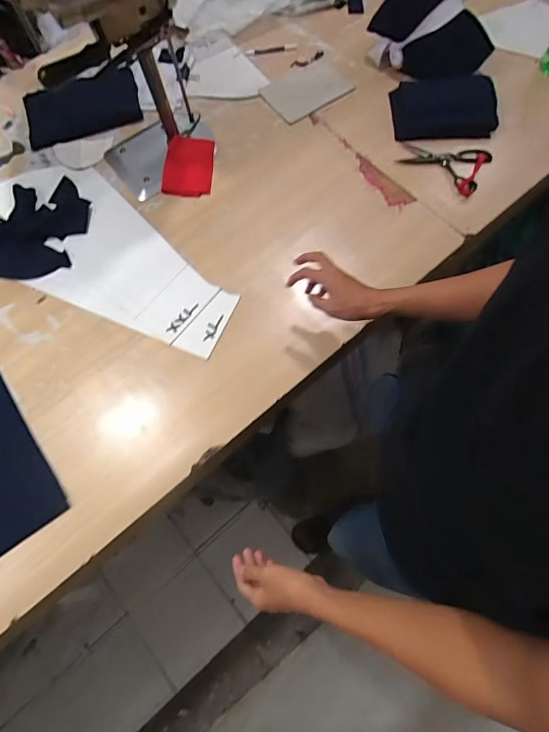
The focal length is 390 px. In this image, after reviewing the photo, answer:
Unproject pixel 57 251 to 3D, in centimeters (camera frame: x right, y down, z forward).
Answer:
(-48.8, -25.8, 87.4)

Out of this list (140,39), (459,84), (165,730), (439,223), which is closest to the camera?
(140,39)

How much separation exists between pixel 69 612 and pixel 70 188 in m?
1.302

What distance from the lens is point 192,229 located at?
877 mm

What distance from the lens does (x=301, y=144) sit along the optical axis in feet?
3.138

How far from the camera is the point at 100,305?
2.722 feet

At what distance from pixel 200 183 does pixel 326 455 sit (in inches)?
36.53

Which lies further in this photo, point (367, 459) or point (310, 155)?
point (367, 459)

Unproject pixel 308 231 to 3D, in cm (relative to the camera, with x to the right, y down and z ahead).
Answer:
(7.7, -30.4, 88.3)

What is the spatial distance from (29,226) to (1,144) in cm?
27.9

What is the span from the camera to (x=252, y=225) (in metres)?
0.887

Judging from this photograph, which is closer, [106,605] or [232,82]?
[232,82]

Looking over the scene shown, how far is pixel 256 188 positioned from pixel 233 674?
1408 millimetres

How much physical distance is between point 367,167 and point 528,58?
1.943ft

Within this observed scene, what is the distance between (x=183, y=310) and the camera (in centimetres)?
81.9

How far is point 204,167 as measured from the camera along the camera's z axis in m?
0.920

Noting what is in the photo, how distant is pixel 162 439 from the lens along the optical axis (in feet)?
2.421

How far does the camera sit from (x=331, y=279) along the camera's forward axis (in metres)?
0.651

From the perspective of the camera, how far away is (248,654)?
4.047ft

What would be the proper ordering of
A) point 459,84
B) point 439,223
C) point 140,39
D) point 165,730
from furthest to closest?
point 165,730
point 459,84
point 439,223
point 140,39

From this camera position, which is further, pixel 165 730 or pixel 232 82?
pixel 165 730

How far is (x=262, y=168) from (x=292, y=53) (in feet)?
1.336

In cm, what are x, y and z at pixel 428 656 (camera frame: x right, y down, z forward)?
(15.3, 28.8, 38.6)
